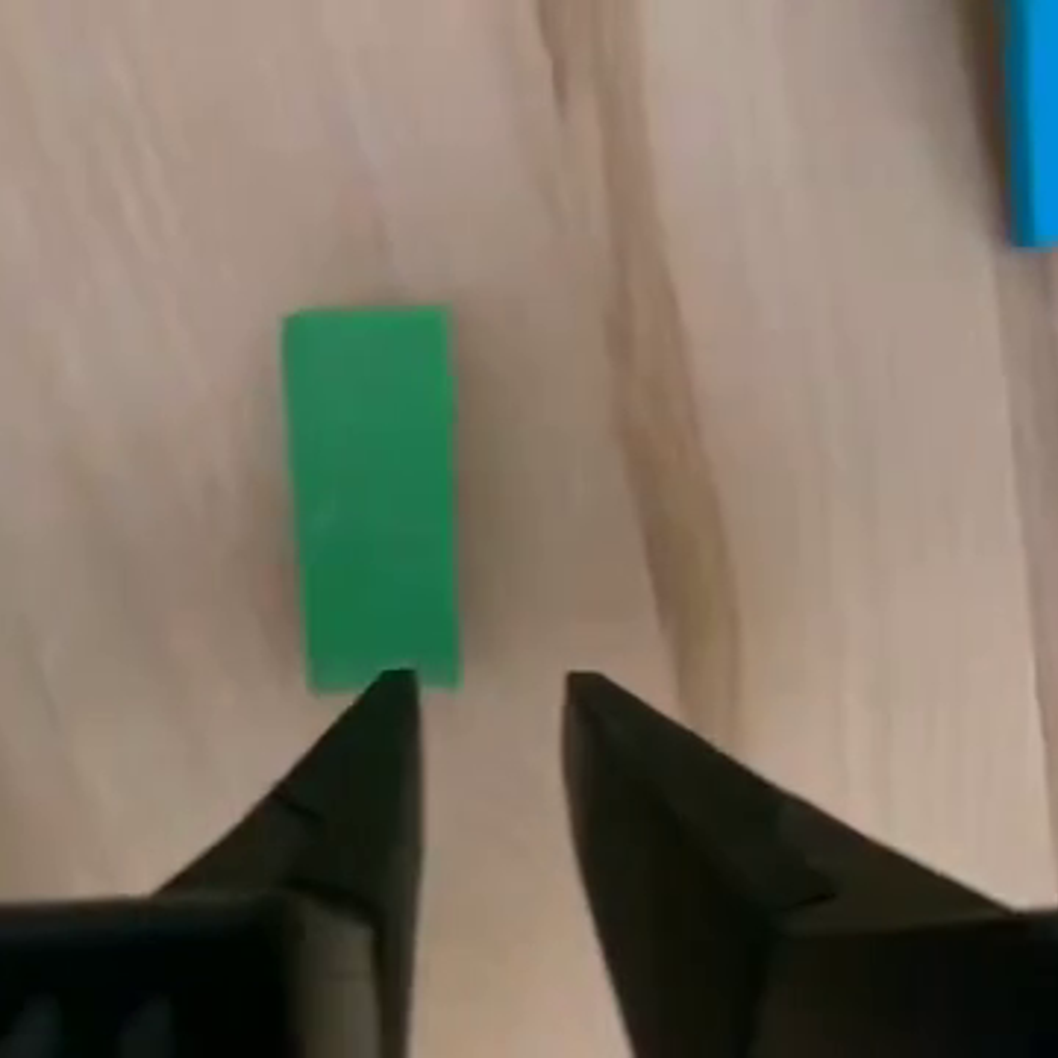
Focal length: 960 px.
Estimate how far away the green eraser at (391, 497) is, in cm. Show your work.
True span ≈ 1.9 cm
Endpoints: (296, 501), (455, 495)
Span in pixels = sqrt((455 - 296)^2 + (501 - 495)^2) = 159 px
Depth = focal length * true span / span in pixels = 960 * 1.9 / 159 = 11.5 cm
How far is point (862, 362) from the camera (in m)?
0.112
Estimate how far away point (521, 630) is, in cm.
11.9
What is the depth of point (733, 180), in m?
0.108
